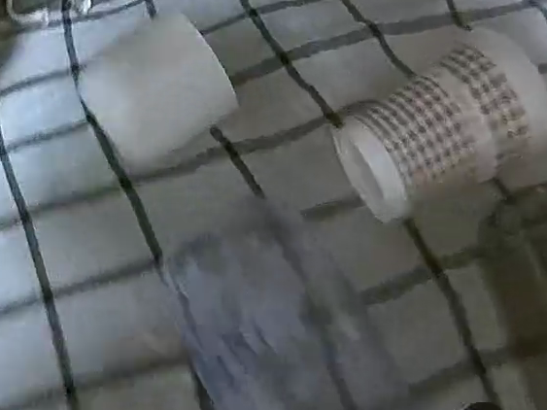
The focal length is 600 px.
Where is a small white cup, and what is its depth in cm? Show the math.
Pixel: (154, 88)
Edges: (101, 126), (212, 51)
Span in the image = √((212 − 101)² + (126 − 51)²) = 134 px
True span ≈ 6.6 cm
Depth = focal length × true span / span in the image = 600 × 6.6 / 134 = 29.6 cm
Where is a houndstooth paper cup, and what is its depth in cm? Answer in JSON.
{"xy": [479, 111], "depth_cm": 24.3}
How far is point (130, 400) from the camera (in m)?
0.267
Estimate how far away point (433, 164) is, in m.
0.249
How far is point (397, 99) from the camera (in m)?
0.261
